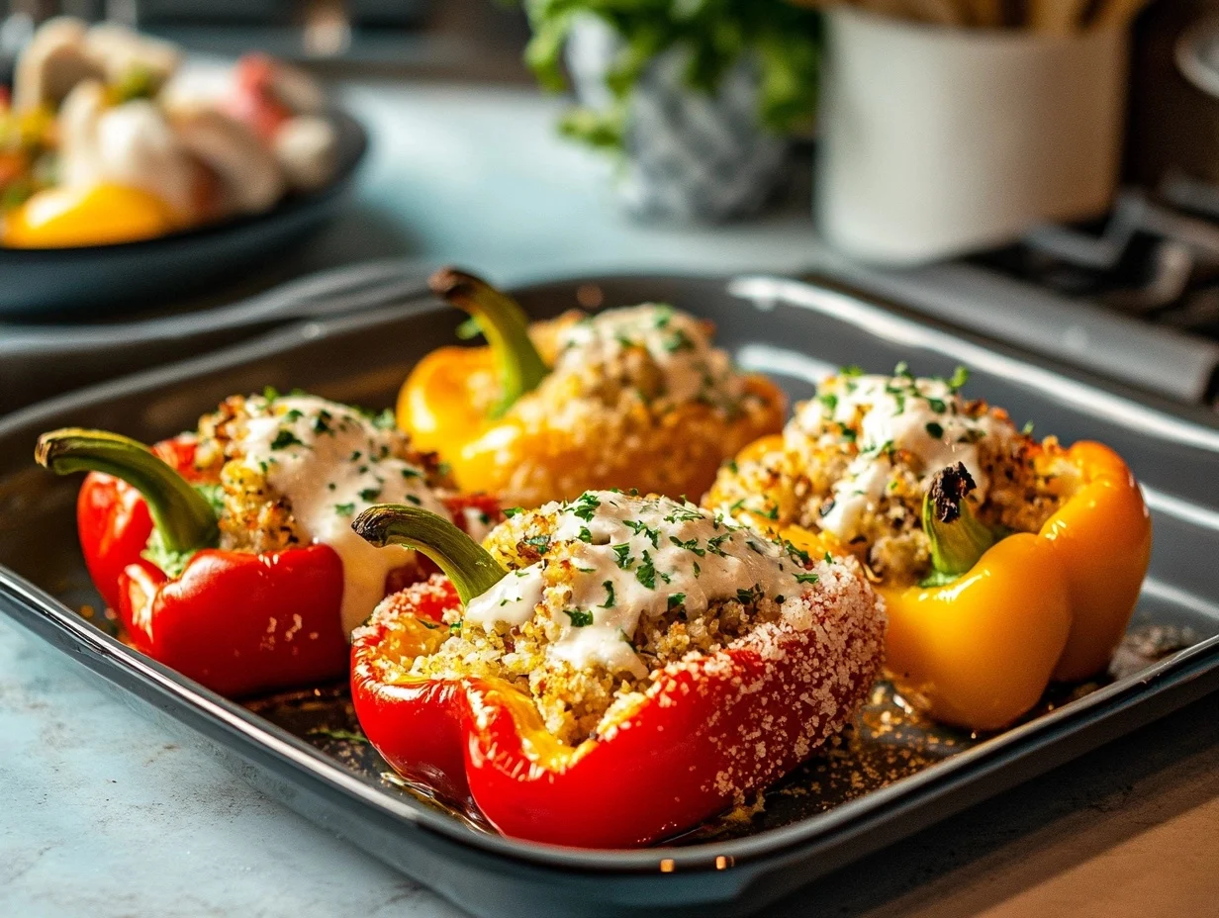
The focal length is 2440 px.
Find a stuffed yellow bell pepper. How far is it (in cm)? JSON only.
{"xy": [958, 534], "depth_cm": 51.9}
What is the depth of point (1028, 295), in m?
0.683
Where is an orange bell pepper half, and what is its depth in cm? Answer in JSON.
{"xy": [540, 447], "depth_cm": 58.5}
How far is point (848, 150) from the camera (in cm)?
79.2
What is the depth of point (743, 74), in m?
0.814
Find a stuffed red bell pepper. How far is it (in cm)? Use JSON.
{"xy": [610, 664], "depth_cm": 48.1}
